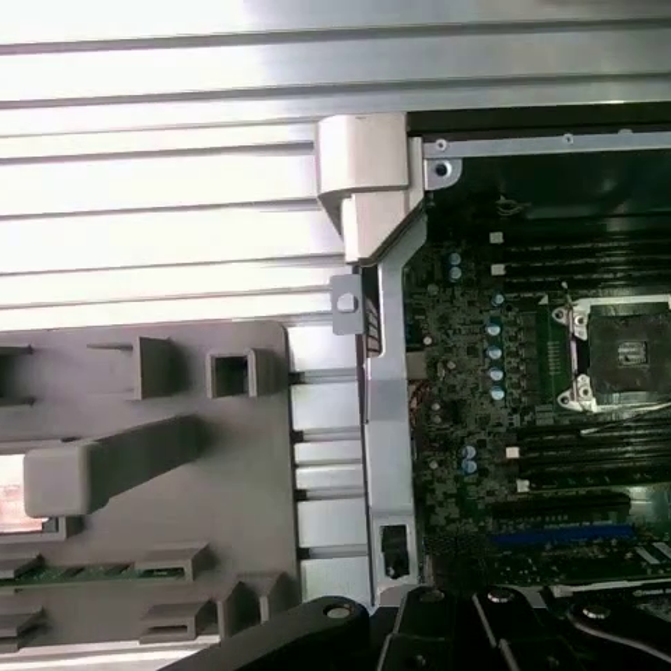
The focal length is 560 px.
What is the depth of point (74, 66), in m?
0.382
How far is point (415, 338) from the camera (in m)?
0.360
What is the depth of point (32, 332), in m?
0.373
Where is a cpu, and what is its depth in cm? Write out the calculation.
Position in the image: (3, 494)
Edge pixels: (14, 455), (14, 533)
Size in pixels = 533 - 455 = 78 px
Actual size ~ 5.1 cm
Depth = focal length * actual size / size in pixels = 560 * 5.1 / 78 = 36.6 cm
